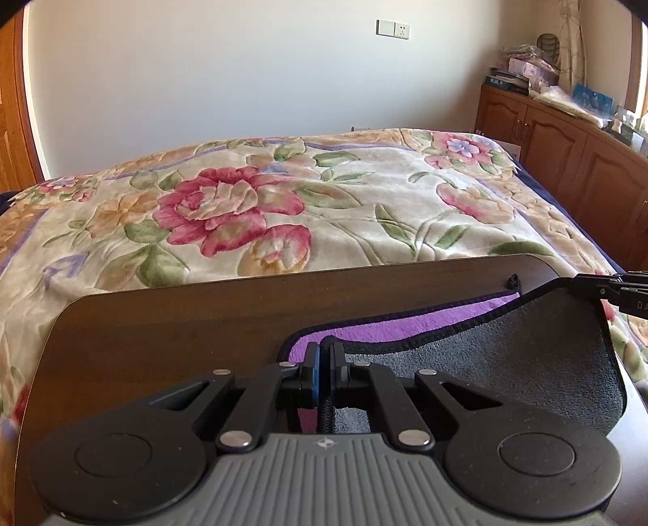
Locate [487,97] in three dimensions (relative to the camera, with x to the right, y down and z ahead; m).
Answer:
(0.875, -1.004, 1.256)

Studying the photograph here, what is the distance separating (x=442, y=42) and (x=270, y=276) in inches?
61.69

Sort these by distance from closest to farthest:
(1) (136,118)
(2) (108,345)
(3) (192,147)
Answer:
(2) (108,345) < (3) (192,147) < (1) (136,118)

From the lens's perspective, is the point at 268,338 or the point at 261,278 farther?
the point at 261,278

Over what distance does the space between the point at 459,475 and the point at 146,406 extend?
7.7cm

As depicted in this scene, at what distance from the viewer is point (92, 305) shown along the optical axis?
0.267 meters

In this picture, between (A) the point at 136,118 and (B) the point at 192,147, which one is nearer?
(B) the point at 192,147

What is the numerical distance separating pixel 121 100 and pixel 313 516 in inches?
63.47

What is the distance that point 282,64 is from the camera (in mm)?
1086

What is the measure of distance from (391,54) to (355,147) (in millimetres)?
941

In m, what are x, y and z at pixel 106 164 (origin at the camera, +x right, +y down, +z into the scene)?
(-1.130, -0.598, 1.148)

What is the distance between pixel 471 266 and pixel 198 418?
1.158ft

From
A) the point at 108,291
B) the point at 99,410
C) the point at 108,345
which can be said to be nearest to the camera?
the point at 99,410

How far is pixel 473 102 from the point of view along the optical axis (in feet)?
4.377

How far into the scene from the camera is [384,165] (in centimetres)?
59.5

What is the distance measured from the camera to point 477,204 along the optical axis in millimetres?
495

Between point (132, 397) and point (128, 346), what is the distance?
2.26 inches

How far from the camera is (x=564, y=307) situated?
0.670 feet

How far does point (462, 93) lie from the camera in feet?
4.246

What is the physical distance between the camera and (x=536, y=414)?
6.1cm

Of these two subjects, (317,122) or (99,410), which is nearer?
(99,410)

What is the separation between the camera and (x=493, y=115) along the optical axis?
1.256 m

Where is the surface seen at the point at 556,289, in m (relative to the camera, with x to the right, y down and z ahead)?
(0.208, 0.007, 0.217)
